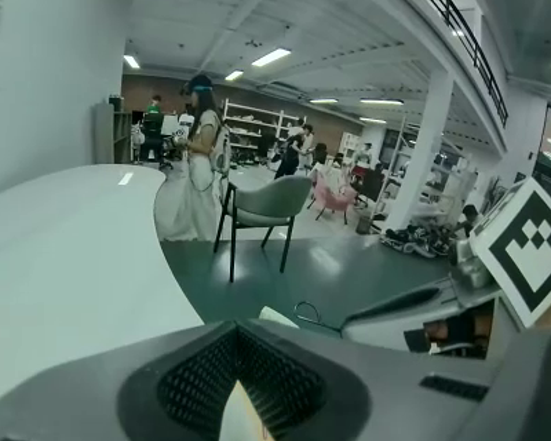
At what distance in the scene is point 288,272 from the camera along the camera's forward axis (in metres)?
1.65

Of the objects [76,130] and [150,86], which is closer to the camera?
[76,130]

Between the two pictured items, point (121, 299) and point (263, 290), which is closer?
point (121, 299)

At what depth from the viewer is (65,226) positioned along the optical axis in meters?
0.29

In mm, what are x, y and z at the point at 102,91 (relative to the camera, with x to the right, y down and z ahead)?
(-1265, -1010, 1089)

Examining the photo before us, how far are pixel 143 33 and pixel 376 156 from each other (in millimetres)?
6152

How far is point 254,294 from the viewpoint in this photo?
1327 mm

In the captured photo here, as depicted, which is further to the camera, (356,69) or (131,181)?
(356,69)

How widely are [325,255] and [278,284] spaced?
74.3 cm

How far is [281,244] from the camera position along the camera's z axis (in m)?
2.01

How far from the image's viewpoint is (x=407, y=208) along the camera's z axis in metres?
2.91

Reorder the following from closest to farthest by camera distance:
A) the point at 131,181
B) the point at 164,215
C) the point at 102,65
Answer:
1. the point at 131,181
2. the point at 102,65
3. the point at 164,215

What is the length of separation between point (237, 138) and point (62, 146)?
4.96 metres

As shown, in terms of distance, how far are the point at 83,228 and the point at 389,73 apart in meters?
5.05

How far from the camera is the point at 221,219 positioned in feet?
4.63

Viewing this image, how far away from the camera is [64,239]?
262 millimetres

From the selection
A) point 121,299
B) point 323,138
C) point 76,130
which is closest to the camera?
point 121,299

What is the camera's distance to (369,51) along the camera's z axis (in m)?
2.78

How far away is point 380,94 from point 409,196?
132.42 inches

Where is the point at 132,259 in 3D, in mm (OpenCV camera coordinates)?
(-232, 67, 289)

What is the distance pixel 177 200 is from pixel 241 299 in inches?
84.75

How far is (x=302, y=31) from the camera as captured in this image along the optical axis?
255.2 centimetres

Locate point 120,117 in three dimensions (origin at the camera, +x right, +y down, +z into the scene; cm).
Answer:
(-119.6, -83.9, 126.5)
